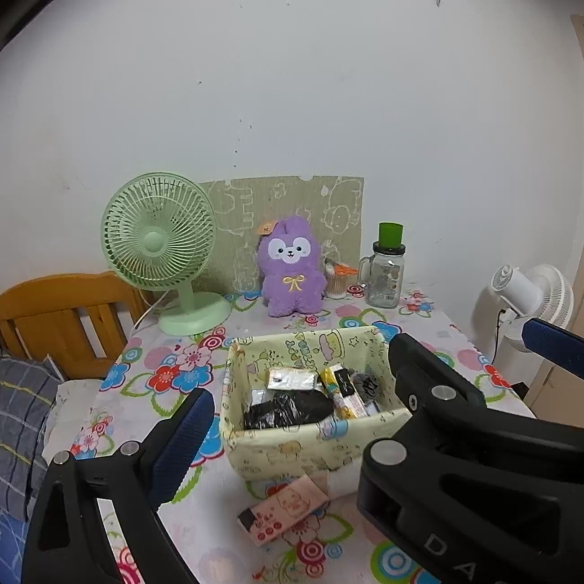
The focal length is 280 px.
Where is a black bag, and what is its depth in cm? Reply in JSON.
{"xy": [286, 411], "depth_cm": 28.0}
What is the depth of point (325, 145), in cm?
55.2
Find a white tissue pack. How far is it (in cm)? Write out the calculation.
Pixel: (291, 380)
Opposite edges: (268, 378), (317, 378)
Span in pixels = 317 - 268 = 49 px
Physical span ≈ 5.5 cm
Depth = focal length × physical span / span in pixels = 280 × 5.5 / 49 = 31.4 cm
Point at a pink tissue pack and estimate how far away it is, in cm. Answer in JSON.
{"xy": [282, 510], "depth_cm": 22.5}
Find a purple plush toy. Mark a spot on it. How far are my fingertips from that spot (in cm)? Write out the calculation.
Where the fingertips would meet: at (318, 385), depth ≈ 13.1 cm
Purple plush toy: at (290, 270), depth ≈ 56.2 cm
Ahead = object depth - fingertip depth = 56.2 - 13.1 = 43.1 cm
Right of the fingertips ≈ -5.9 cm
Down from the fingertips ≈ -12.4 cm
Straight-line distance = √(ahead² + right² + down²) = √(43.1² + (-5.9)² + (-12.4)²) = 45.2 cm
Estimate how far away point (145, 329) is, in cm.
53.1
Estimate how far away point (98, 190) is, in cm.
47.9
